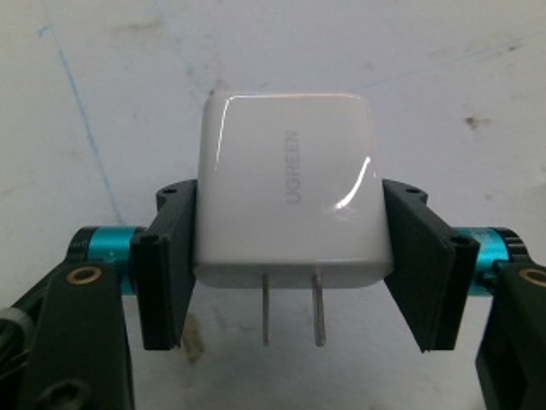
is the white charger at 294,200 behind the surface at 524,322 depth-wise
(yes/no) yes
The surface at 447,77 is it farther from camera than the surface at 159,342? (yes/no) yes
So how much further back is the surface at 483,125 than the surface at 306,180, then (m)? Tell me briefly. The difference in camera distance, the surface at 483,125 minus the surface at 306,180, is 0.093 m.
